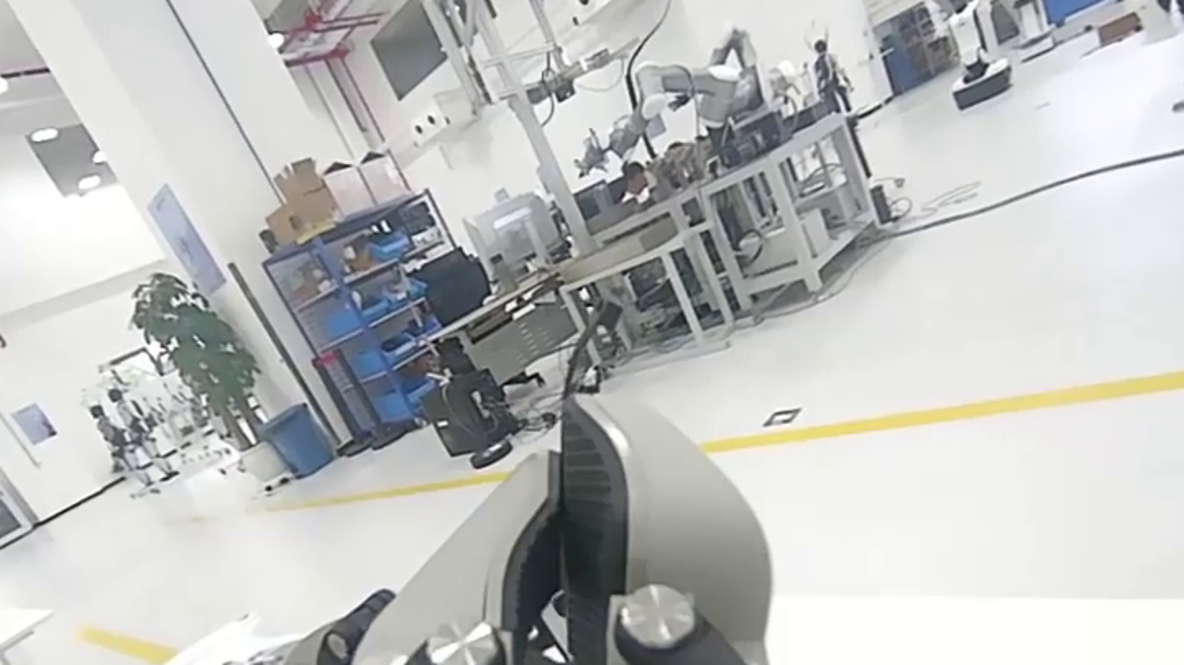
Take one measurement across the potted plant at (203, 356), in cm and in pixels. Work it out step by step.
Real span ≈ 117.6 cm
Edge pixels: (146, 281), (257, 428)
Apparent span = sqrt((257 - 146)^2 + (428 - 281)^2) = 184 px
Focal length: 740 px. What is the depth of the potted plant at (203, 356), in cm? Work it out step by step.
Depth = focal length * real span / apparent span = 740 * 117.6 / 184 = 473.0 cm
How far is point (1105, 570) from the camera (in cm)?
135.7
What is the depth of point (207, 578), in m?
3.935
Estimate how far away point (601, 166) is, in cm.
418.5
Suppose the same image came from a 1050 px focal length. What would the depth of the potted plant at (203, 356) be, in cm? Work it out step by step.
Depth = focal length * real span / apparent span = 1050 * 117.6 / 184 = 671.1 cm
